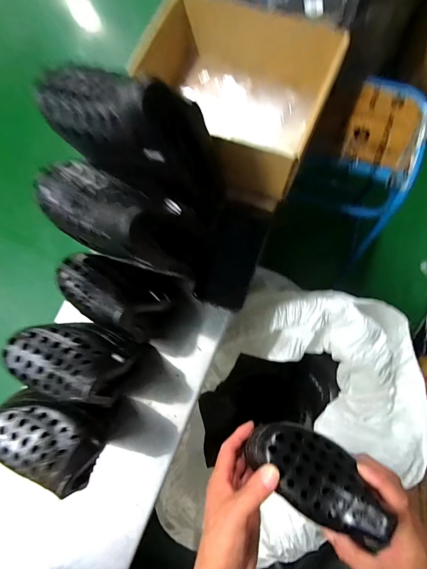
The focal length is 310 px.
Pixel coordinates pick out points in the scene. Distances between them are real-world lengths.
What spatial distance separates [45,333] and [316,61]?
54.7cm

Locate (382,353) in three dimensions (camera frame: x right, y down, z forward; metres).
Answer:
(0.341, 0.143, 0.633)

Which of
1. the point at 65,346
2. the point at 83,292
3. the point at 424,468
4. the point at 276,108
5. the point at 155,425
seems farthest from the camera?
the point at 424,468

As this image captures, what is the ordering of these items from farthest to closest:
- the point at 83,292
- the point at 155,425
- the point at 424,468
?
the point at 424,468 > the point at 155,425 > the point at 83,292

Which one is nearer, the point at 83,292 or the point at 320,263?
the point at 83,292

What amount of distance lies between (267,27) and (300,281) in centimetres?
85.5

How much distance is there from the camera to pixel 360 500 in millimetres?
289

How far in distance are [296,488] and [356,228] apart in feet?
3.138

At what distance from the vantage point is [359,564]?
0.301 meters

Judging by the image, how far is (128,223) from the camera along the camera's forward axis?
24.6 cm

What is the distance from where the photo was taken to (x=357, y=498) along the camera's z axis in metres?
0.292

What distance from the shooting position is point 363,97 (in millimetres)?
727

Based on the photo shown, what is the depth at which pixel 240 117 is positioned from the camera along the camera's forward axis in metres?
0.528

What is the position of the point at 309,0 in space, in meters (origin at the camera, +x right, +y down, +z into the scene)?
(0.139, -0.412, 0.501)

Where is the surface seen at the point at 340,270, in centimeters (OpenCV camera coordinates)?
(46.8, -4.5, 118.2)

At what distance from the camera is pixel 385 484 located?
29.9cm

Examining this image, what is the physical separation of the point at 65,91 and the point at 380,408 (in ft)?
2.570

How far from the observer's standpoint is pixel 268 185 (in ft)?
1.580

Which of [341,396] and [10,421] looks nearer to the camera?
[10,421]

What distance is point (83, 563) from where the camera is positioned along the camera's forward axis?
14.51 inches

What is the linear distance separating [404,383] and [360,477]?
0.493 m

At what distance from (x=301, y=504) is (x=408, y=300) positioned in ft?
4.341

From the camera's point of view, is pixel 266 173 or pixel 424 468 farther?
pixel 424 468
